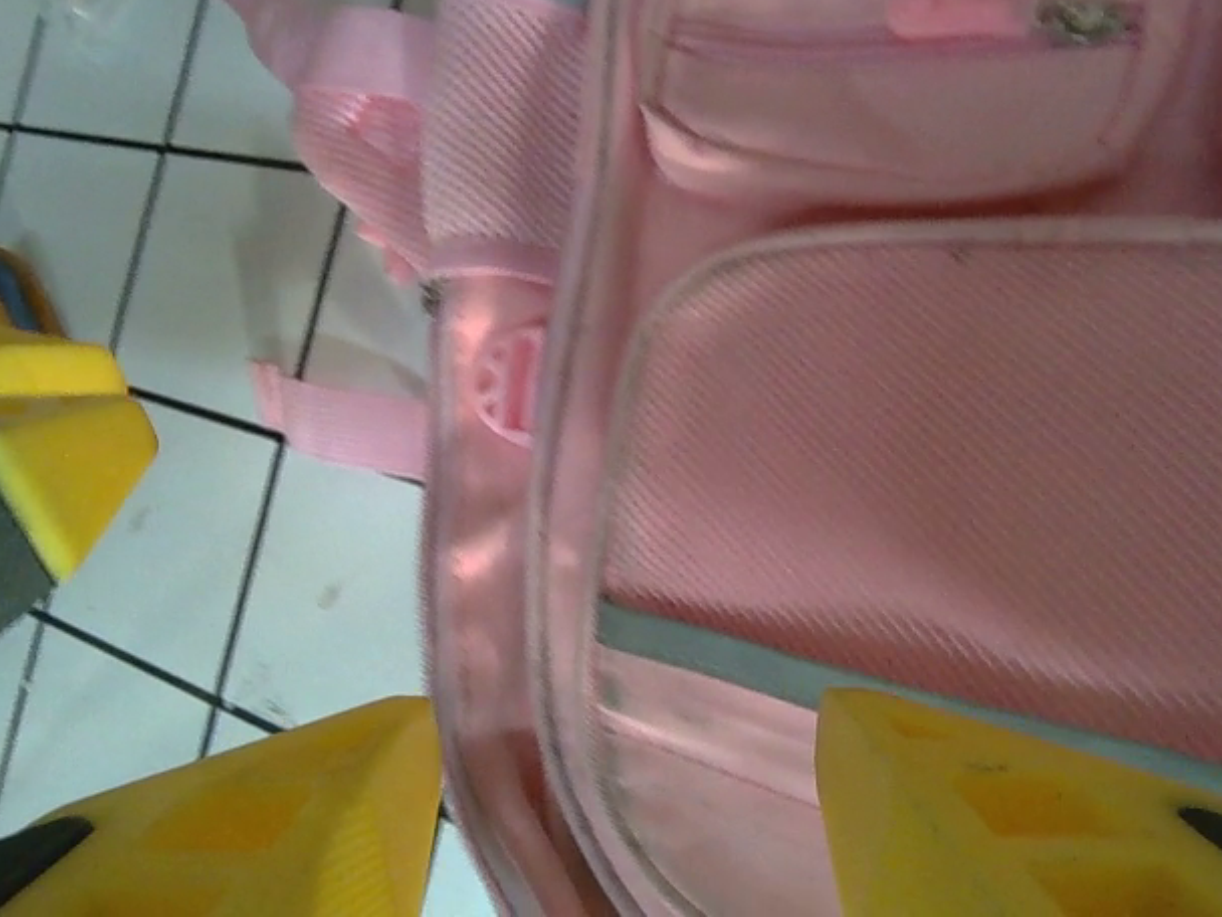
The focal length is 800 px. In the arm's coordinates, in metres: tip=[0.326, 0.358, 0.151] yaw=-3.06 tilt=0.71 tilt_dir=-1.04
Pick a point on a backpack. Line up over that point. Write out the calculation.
Backpack: pixel (829, 268)
Spot straight below the gripper: (743, 667)
Gap right in the image ≈ 0.021 m
Gap up in the image ≈ 0.081 m
Image right, in the arm's axes = (cos(yaw), sin(yaw)) = (cos(-3.06), sin(-3.06)) = (-0.997, -0.082)
Image up, in the arm's axes = (-sin(yaw), cos(yaw)) = (0.082, -0.997)
Move = gap right × image right + gap up × image up = 0.021 × (-0.997, -0.082) + 0.081 × (0.082, -0.997) = (-0.014, -0.082) m
Goal = tip + move = (0.326, 0.358) + (-0.014, -0.082) = (0.312, 0.276) m
Length of the move = √((-0.014)² + (-0.082)²) = 0.083 m
Lined up to begin with (within 0.02 m)? 0.083 ≥ 0.02, so no
